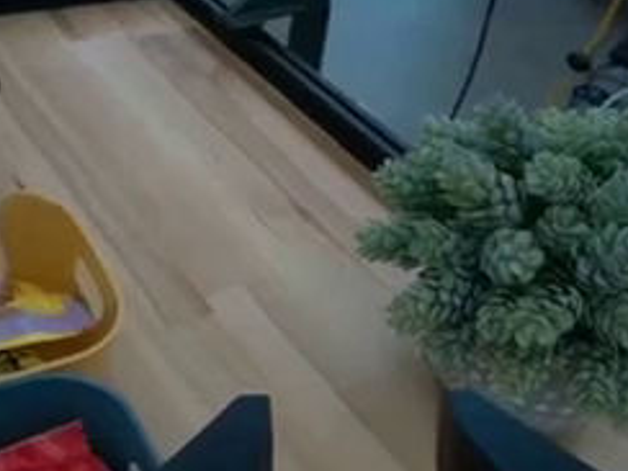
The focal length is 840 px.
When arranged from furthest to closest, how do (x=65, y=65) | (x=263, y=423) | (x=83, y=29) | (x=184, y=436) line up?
(x=83, y=29)
(x=65, y=65)
(x=184, y=436)
(x=263, y=423)

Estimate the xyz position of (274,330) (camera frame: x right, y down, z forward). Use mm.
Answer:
(-20, 46, 406)

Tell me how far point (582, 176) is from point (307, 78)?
300 millimetres

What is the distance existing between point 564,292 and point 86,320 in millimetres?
180

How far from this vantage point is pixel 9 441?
0.911 feet

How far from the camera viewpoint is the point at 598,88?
8.918 ft

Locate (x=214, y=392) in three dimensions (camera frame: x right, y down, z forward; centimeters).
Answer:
(-4.4, 7.0, 36.8)

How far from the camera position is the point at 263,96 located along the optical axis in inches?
23.08

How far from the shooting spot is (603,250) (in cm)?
30.0

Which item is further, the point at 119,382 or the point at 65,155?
the point at 65,155

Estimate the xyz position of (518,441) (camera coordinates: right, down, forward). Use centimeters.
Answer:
(2.1, 2.2, 8.8)

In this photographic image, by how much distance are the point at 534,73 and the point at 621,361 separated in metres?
2.601

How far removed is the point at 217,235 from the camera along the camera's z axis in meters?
0.457

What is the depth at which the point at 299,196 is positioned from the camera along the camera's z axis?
1.641 feet

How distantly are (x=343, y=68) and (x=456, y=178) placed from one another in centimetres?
233.3

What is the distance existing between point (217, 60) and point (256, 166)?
135 mm

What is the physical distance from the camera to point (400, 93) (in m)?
2.526

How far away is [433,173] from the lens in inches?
13.64

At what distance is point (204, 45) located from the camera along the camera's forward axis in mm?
631

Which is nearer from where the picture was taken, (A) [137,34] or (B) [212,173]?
(B) [212,173]

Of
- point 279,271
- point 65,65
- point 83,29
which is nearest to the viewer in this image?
point 279,271

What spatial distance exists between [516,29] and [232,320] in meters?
2.852

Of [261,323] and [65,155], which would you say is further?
[65,155]
